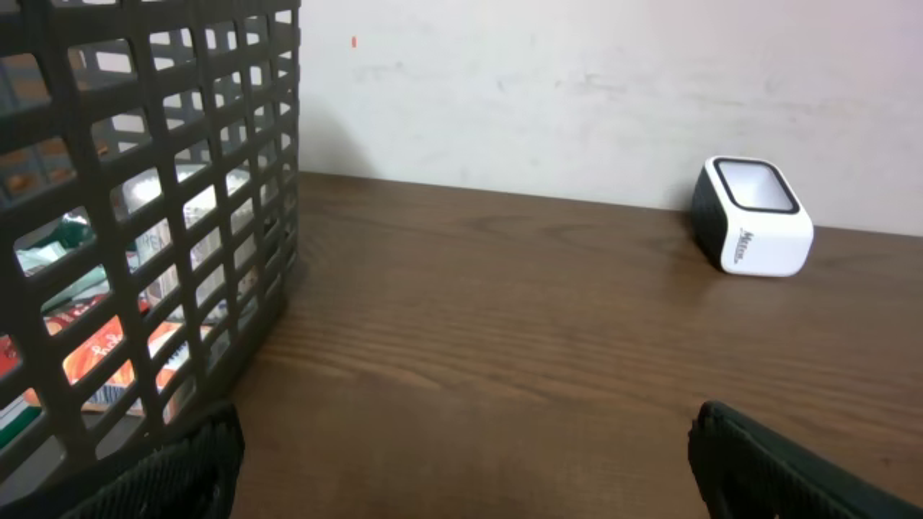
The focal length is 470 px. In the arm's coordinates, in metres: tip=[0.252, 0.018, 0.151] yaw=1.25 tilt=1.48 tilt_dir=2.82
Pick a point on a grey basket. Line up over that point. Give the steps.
Grey basket: pixel (149, 85)
Spot straight below the gripper: below the image
Offset right in the image: about -0.120 m
Offset up in the image: about 0.114 m
Image right, in the arm's axes = (cos(yaw), sin(yaw)) = (cos(1.25), sin(1.25)) = (0.315, 0.949)
Image up, in the arm's axes = (-sin(yaw), cos(yaw)) = (-0.949, 0.315)
Move = offset right * image right + offset up * image up = -0.120 * (0.315, 0.949) + 0.114 * (-0.949, 0.315) = (-0.146, -0.078) m
Goal = tip + move = (0.252, 0.018) + (-0.146, -0.078) = (0.106, -0.060) m
Distance to move = sqrt((-0.146)^2 + (-0.078)^2) = 0.166 m
Already lined up (within 0.02 m)? 0.166 >= 0.02, so no
